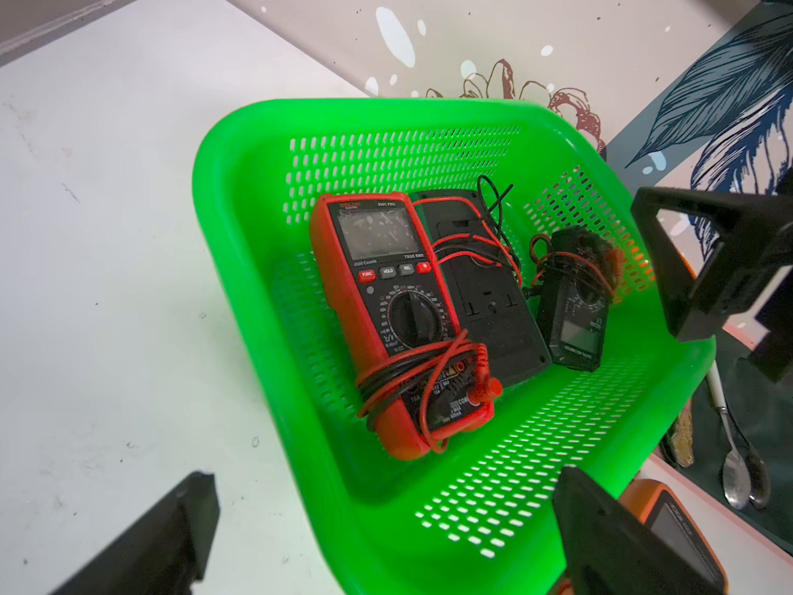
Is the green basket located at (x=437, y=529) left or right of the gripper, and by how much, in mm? Right: 26 mm.
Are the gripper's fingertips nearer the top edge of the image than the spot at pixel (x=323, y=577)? Yes.
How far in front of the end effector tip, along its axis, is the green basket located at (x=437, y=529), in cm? Approximately 4.8 cm.
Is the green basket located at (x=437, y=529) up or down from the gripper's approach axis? Down.
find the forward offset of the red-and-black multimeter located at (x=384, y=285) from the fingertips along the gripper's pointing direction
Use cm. Approximately 14.7 cm.
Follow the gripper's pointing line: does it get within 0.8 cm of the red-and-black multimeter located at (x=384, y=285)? No.
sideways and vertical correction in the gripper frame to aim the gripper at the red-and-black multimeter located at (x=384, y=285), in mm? Left: 2 mm and down: 21 mm.
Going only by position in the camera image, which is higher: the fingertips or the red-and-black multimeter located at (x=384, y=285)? The red-and-black multimeter located at (x=384, y=285).
